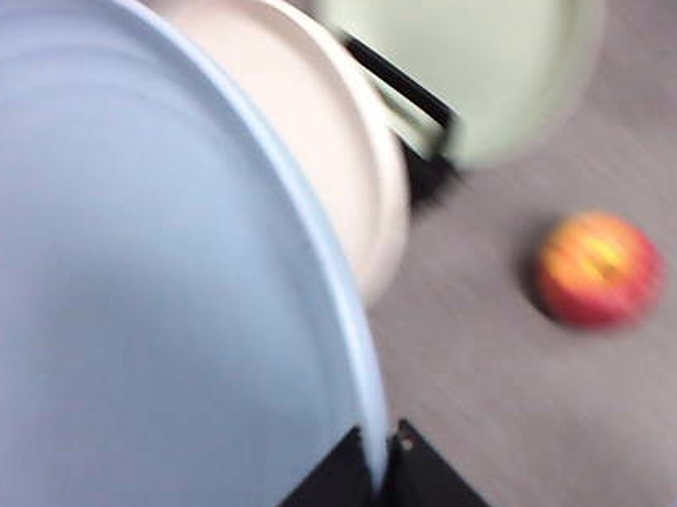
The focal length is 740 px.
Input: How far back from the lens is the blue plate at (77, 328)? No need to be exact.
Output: Approximately 18 cm.
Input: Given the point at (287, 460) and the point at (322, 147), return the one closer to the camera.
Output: The point at (287, 460).
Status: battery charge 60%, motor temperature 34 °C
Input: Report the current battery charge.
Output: 60%
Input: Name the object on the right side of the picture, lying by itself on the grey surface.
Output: A red and yellow apple
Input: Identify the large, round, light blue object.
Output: It is a light blue plate or shallow bowl.
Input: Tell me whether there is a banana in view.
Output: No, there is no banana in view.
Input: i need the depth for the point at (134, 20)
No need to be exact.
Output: Approximately 15 cm.
